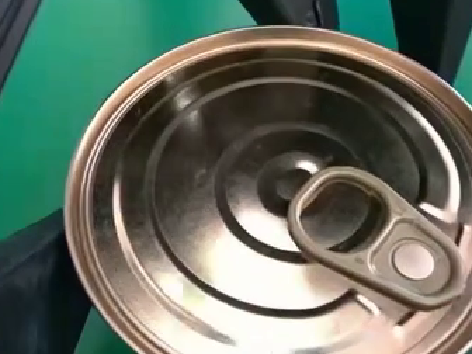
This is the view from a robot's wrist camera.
How far does the metal can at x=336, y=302 lie from the point of view of this shot, in centimeters?
About 7.8 centimeters.
how much left or right till im lined up with the metal can
(in centimeters)
Close to 0.4 centimeters right.
